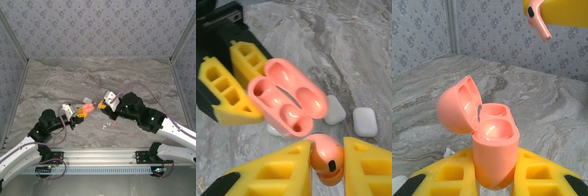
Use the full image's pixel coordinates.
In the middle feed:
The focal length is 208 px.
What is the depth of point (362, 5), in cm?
70.0
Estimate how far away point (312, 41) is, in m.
0.553
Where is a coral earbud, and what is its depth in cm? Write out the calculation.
Location: (326, 157)
Endpoints: (321, 133), (334, 185)
Span in the image = √((334 − 321)² + (185 − 133)²) = 54 px
Physical span ≈ 2.3 cm
Depth = focal length × physical span / span in the image = 208 × 2.3 / 54 = 8.9 cm
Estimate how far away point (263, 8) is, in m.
0.624
